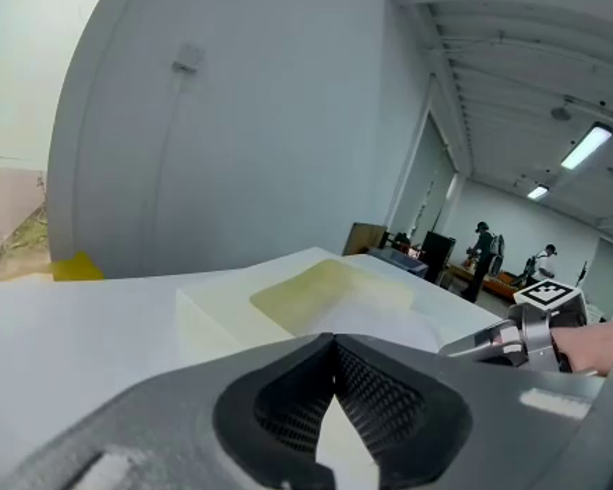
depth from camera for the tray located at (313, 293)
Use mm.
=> About 380 millimetres.
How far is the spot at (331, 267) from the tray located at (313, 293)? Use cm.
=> roughly 7.2 centimetres
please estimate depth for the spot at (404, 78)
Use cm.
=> 130.7 centimetres from the camera.
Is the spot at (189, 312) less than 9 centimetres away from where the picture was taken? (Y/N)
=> N
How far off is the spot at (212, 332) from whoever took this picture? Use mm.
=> The spot at (212, 332) sits about 184 millimetres away.
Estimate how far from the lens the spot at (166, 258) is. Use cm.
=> Roughly 80.8 centimetres from the viewpoint.
